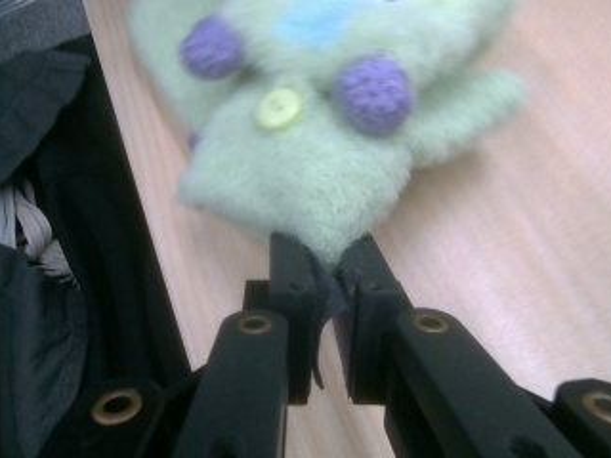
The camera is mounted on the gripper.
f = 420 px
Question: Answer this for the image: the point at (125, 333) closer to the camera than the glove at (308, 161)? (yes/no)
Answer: No

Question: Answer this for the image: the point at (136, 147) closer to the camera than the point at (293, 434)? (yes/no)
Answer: No

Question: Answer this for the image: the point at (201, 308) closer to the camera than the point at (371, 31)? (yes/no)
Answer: No

